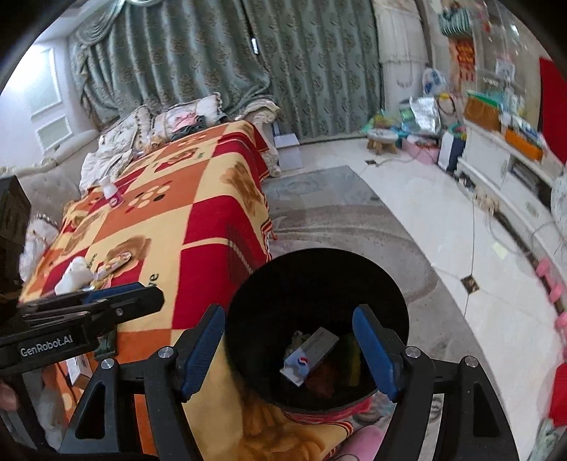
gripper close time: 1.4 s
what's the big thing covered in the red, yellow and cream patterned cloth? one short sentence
It's a bed with a patterned bedspread.
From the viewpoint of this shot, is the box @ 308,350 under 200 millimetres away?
nope
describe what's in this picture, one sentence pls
An open gripper with blue-lined fingers is over a round black container holding a few small items, on the floor beside a bed in a bedroom with grey-green curtains.
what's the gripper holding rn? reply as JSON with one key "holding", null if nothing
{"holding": null}
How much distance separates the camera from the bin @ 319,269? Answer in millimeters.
It's about 298 millimetres away.
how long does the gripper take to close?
1.4 s
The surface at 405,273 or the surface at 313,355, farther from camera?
The surface at 405,273 is further.
